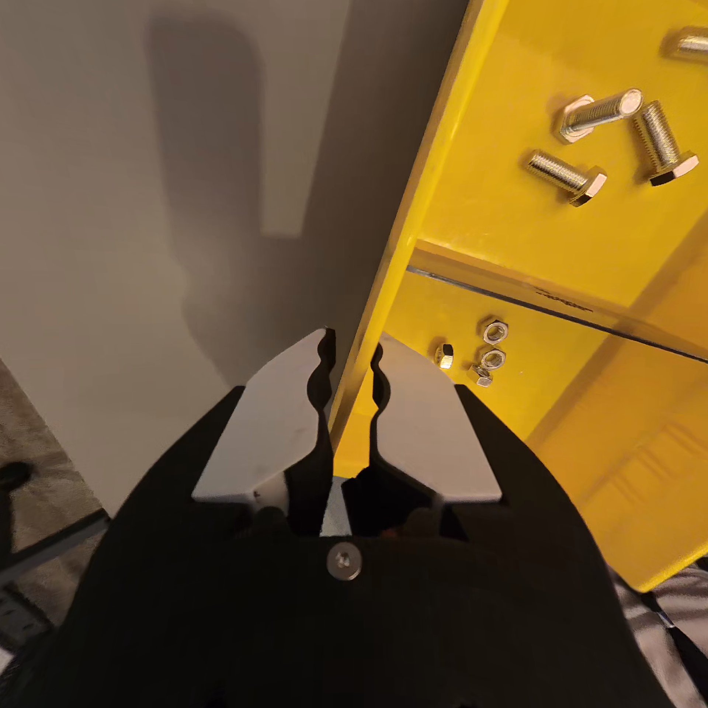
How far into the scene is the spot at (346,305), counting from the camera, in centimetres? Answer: I'd say 19.6 cm.
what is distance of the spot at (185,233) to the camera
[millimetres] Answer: 174 mm or so.
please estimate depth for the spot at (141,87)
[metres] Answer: That's 0.143 m.
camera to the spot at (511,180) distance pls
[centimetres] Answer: Roughly 16.0 cm from the viewpoint.
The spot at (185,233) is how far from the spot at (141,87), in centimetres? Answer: Close to 6.6 cm.
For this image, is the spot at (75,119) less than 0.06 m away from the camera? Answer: nope
